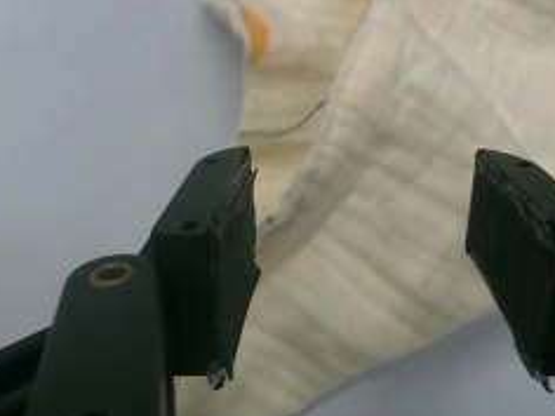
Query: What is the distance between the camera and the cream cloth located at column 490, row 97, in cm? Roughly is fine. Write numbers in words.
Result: eighteen centimetres
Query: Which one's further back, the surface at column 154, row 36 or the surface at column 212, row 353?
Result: the surface at column 154, row 36
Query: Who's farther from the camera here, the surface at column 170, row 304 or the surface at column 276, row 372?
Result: the surface at column 276, row 372
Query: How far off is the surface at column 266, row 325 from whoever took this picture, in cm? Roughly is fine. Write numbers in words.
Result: sixteen centimetres
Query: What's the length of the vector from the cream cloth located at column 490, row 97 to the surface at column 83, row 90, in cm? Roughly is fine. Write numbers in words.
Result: fourteen centimetres
